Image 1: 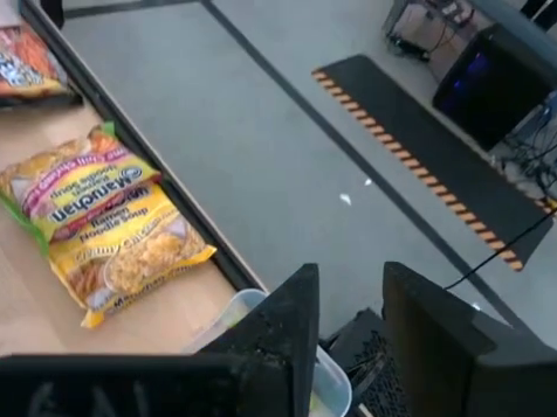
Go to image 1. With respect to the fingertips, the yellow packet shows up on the left side of the frame.
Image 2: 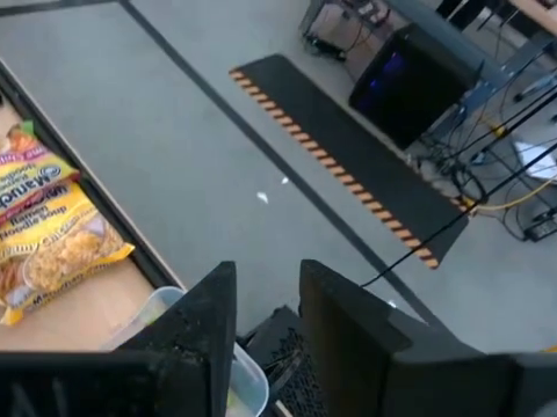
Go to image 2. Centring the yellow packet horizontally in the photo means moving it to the right.
